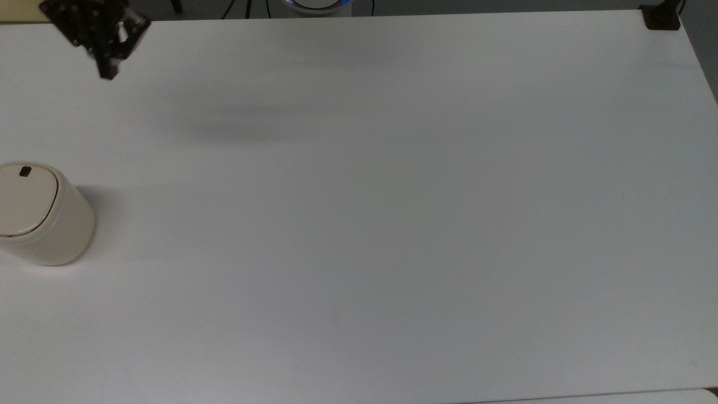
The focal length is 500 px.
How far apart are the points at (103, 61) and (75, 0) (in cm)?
7.9
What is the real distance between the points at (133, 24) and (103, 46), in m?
0.056
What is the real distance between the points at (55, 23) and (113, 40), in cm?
6.3
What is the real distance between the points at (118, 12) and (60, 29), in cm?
9.2
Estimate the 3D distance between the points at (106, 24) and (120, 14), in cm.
2.6
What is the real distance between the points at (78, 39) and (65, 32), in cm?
1.5
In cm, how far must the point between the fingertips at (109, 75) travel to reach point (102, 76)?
1.1
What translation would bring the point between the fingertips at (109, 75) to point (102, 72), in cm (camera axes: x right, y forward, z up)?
-0.2, -1.2, 0.1
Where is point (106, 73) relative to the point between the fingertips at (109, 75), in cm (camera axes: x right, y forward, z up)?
0.5, -1.6, -0.2
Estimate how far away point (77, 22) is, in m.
0.588
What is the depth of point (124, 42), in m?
0.602
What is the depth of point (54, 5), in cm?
59.2
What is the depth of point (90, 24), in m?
0.594
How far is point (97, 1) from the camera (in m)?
0.567
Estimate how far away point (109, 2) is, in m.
0.566
